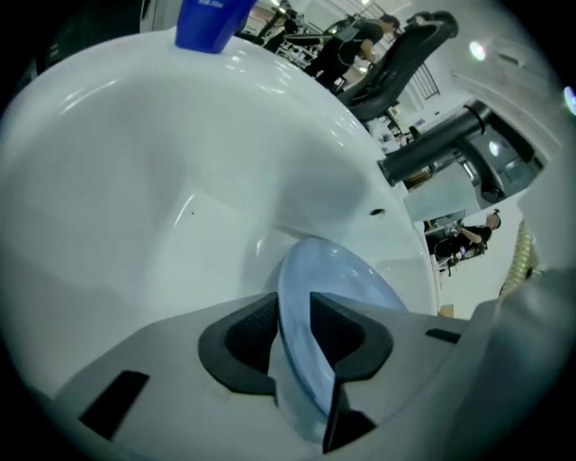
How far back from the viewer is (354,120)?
0.478 feet

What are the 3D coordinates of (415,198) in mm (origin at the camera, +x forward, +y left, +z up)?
(191, -223, 55)

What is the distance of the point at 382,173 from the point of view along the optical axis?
15.7 cm

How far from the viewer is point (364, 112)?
39.4 cm

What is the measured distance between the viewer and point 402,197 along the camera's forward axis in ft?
0.654

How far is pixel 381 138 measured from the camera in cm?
41.8

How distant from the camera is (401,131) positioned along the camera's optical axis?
1.365 feet

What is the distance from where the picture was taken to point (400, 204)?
17.8 cm

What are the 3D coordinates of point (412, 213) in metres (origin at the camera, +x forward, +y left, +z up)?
(0.199, -0.223, 0.028)

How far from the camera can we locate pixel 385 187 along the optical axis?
0.500 feet

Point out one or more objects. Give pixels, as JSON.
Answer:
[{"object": "sink", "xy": [135, 198]}, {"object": "plate", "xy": [338, 275]}]
